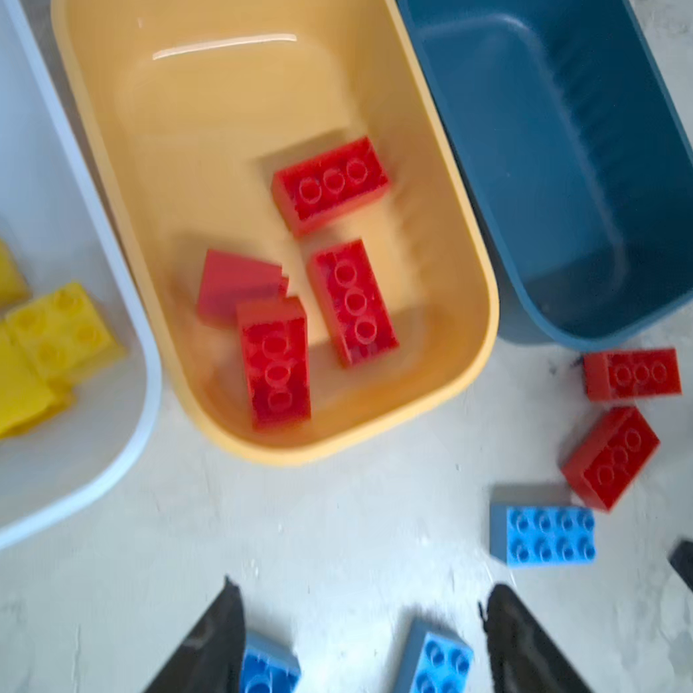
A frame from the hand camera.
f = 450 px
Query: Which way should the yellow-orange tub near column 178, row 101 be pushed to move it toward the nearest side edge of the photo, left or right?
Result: left
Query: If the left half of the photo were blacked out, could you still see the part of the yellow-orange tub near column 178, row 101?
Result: no
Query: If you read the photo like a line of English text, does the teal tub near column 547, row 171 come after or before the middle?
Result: after
